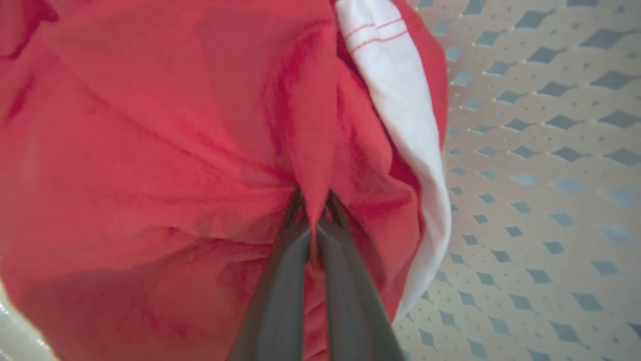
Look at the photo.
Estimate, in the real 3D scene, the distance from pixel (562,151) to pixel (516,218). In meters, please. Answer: Pixel (562,151) and pixel (516,218) are 0.032 meters apart.
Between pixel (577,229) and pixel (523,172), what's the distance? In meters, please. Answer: From pixel (577,229) to pixel (523,172) it is 0.026 meters.
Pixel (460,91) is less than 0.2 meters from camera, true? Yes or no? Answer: Yes
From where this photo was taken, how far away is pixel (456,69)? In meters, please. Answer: The camera is separated from pixel (456,69) by 0.099 meters.
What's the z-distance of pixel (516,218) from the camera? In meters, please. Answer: In camera coordinates, pixel (516,218) has a depth of 0.098 meters.
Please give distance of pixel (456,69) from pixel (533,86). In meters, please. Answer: Straight-line distance, pixel (456,69) to pixel (533,86): 0.028 meters.
